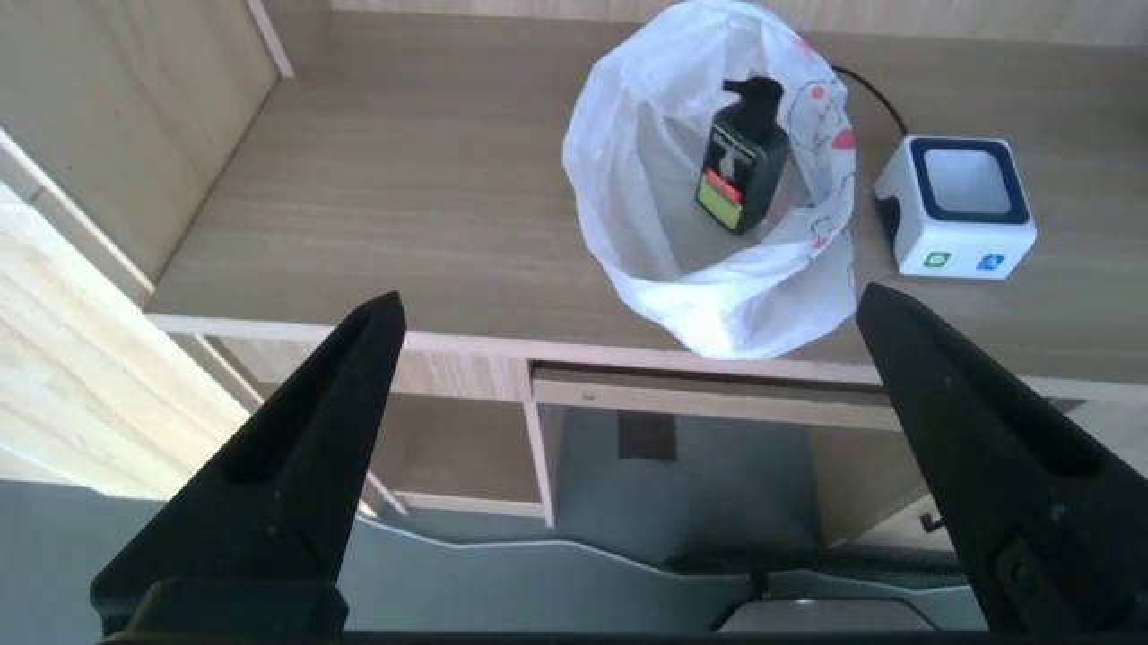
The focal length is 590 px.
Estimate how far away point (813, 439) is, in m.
1.158
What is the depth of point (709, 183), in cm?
52.3
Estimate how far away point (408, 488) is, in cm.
100.5
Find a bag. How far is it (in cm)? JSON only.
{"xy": [720, 269], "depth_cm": 40.5}
